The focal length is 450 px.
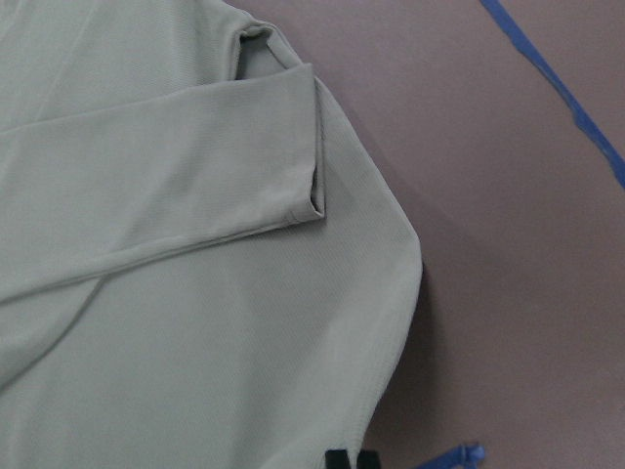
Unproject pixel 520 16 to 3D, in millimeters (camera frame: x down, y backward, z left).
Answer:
(-150, -311, -143)

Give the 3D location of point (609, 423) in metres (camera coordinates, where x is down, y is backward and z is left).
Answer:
(0.113, -0.266, -0.175)

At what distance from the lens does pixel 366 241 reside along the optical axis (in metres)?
0.316

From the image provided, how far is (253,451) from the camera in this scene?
31.7cm

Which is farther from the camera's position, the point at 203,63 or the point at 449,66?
the point at 203,63

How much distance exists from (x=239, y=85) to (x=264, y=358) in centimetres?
21.0

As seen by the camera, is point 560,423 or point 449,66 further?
point 449,66

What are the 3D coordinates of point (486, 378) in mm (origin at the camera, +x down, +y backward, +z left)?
(93, -287, -110)

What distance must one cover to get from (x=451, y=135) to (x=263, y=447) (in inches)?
10.03

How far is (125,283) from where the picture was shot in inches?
14.41

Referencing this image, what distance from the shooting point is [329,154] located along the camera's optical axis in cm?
33.3

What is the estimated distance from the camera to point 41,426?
36.8cm

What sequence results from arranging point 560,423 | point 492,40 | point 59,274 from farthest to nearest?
point 59,274 > point 492,40 > point 560,423

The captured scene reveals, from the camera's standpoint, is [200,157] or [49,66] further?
[49,66]

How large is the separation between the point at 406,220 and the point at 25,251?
12.97 inches

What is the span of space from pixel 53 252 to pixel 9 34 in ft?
0.756

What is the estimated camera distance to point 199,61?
37.1 cm

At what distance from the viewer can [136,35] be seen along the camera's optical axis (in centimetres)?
39.1

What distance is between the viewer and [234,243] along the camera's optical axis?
0.345m

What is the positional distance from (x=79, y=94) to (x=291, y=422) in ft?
1.092

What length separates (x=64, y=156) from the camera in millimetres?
397

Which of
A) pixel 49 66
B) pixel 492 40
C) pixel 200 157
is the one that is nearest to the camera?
pixel 492 40

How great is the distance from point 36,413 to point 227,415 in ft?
0.564
